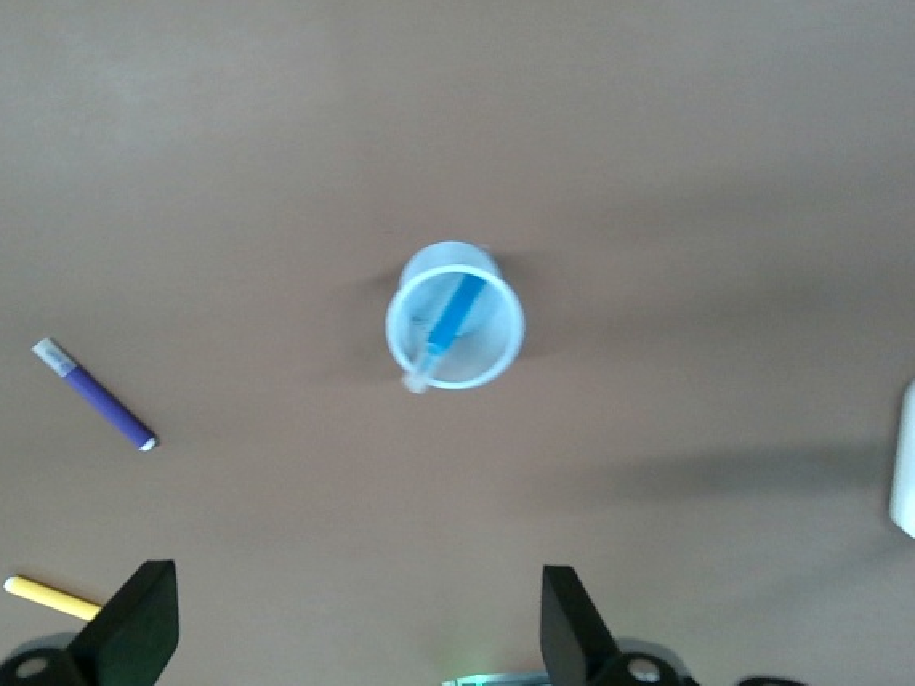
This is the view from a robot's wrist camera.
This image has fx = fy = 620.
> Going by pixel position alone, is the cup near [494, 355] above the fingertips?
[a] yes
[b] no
a
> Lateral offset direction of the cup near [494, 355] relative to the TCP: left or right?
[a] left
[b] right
b
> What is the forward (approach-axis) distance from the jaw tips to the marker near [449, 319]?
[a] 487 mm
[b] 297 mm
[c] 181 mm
b
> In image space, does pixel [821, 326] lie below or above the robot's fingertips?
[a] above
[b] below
a
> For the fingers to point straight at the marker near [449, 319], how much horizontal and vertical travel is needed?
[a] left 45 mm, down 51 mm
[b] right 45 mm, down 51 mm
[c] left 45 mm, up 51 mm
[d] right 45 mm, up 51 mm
d
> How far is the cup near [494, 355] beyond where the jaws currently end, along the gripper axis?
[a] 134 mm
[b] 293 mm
b
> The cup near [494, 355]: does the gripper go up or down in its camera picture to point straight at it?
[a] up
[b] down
a
